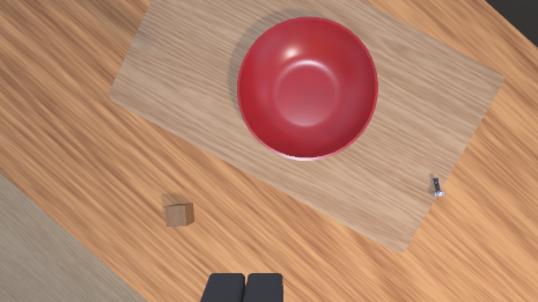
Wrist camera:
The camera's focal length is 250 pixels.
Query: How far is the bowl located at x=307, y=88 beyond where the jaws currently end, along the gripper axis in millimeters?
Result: 271
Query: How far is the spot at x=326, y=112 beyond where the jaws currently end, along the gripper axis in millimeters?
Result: 260
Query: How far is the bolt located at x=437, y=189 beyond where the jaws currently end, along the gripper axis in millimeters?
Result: 218
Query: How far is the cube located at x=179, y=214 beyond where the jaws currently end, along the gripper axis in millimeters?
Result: 212
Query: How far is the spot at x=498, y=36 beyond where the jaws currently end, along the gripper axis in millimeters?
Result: 280
